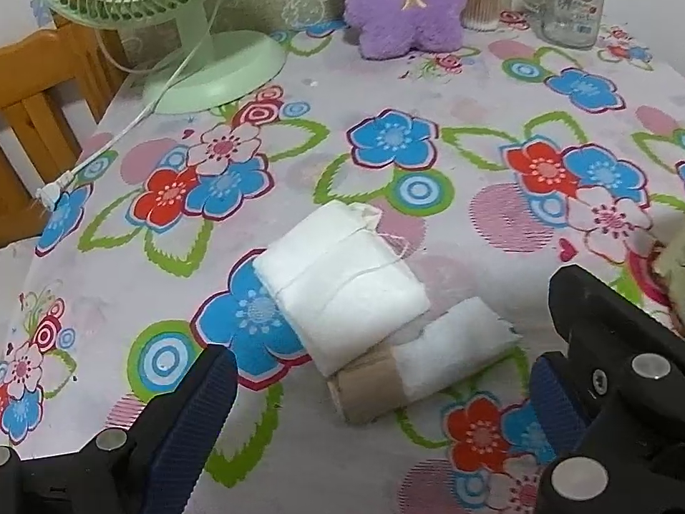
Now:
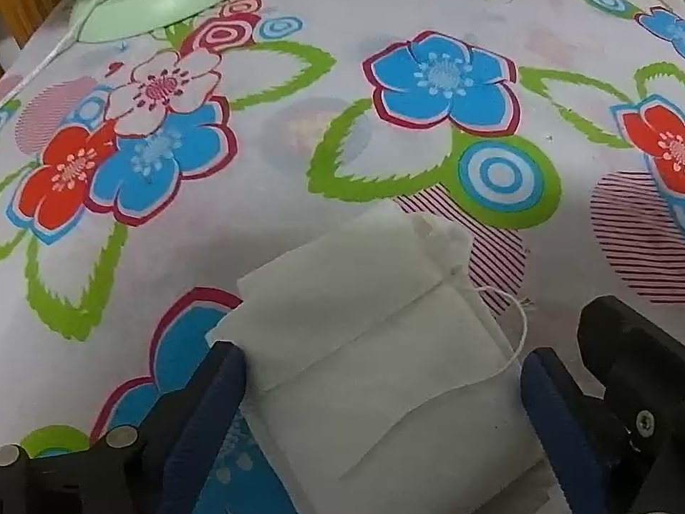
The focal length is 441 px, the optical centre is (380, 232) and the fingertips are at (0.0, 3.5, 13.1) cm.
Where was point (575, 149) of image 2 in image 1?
[468, 173]
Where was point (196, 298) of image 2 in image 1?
[253, 253]
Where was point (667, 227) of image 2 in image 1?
[522, 212]
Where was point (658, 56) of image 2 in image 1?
[552, 108]
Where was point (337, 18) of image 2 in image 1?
[331, 102]
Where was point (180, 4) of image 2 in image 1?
[228, 90]
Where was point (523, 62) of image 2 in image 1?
[445, 124]
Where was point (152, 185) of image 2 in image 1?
[225, 201]
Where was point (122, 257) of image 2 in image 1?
[211, 236]
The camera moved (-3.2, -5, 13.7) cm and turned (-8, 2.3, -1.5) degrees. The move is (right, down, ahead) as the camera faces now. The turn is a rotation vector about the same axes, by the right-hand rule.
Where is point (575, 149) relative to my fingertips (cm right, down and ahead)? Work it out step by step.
In image 1: (468, 173)
Lens distortion: too large to triangulate
Estimated depth ~ 17.8 cm
Right of the camera ~ 8.5 cm
Down from the camera ~ -3.7 cm
From the fingertips = (right, down, depth) - fingertips = (8.5, -3.7, 17.8) - (0.0, 3.5, 13.1) = (8.5, -7.2, 4.7) cm
If I closed now, would that point be between the fingertips? no
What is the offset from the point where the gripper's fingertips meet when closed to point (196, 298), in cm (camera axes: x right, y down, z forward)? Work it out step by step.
In image 1: (253, 253)
Lens distortion: large, but it has little effect on this depth
Corrected for the turn = (253, 253) rotated by (8, -2.3, 1.5) degrees = (233, 188)
Shift in y = 188 - 298 = -110 px
Pixels from centre = 188 - 232 = -44 px
Depth = (focal length * move down - pixels from centre * move ahead) / shift = (441 * (-5) - (-44) * 13.7) / (-110) = (-2205 - (-602.8)) / (-110) = -1602.2 / (-110) = 14.6 cm
Right of the camera ~ -6.5 cm
Down from the camera ~ 2.3 cm
From the fingertips = (right, down, depth) - fingertips = (-6.5, 2.3, 14.6) - (0.0, 3.5, 13.1) = (-6.5, -1.2, 1.5) cm
If I closed now, would that point be between the fingertips? no
